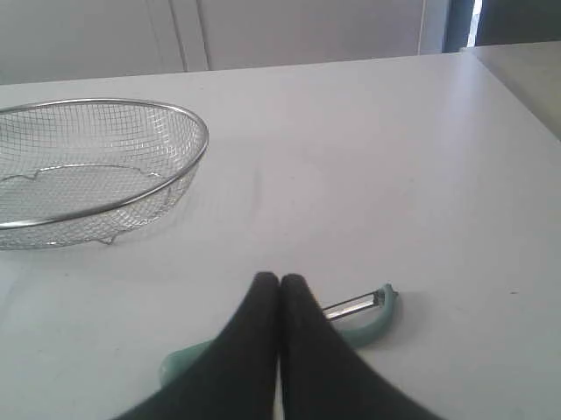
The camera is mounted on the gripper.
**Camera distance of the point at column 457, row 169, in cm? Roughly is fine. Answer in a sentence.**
The camera is 42 cm from the point at column 457, row 169.

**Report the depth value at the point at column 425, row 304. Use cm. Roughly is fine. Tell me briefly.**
Around 30 cm.

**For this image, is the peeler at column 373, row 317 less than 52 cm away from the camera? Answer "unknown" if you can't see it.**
Yes.

